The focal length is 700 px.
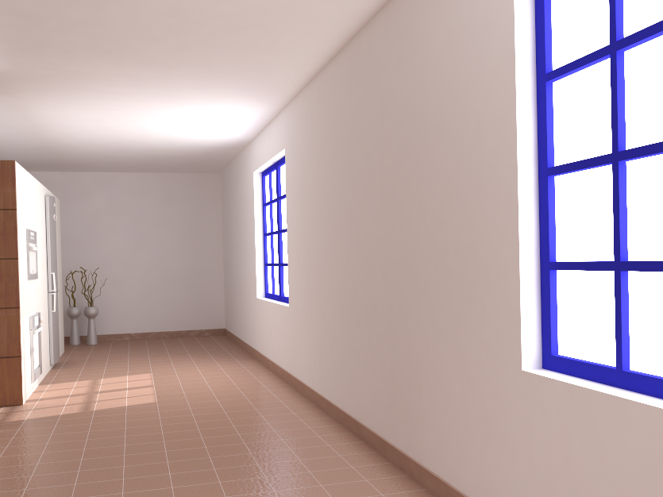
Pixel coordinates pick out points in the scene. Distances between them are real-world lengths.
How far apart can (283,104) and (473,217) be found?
3651 mm

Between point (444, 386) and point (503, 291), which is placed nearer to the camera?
point (503, 291)

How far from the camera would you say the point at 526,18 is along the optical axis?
2581 millimetres

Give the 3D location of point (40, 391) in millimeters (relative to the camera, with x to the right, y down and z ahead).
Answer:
(-2623, 1295, 6355)

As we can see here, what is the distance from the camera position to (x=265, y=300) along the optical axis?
7509 millimetres

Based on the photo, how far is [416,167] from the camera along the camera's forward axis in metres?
3.47

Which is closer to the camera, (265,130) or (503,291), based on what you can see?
(503,291)

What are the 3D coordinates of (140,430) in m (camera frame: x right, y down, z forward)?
(-1.30, 1.24, 4.76)

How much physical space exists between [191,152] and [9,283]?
137 inches

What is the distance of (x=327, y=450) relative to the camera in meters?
4.13

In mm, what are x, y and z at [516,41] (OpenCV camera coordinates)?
(671, -749, 2568)

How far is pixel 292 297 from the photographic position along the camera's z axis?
6230 mm

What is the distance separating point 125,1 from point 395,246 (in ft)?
6.23

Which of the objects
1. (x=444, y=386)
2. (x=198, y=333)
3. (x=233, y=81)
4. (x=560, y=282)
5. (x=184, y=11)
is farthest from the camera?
(x=198, y=333)

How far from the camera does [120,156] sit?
9016mm

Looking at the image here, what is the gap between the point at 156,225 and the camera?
10.7 m

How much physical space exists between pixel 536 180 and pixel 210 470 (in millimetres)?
2367

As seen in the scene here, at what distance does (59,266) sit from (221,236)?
102 inches

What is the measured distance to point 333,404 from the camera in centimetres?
497

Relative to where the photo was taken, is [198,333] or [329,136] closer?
[329,136]

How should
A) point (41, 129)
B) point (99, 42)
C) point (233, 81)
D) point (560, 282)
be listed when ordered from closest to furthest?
point (560, 282) < point (99, 42) < point (233, 81) < point (41, 129)

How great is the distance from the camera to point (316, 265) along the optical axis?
540 centimetres

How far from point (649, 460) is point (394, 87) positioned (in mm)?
2385
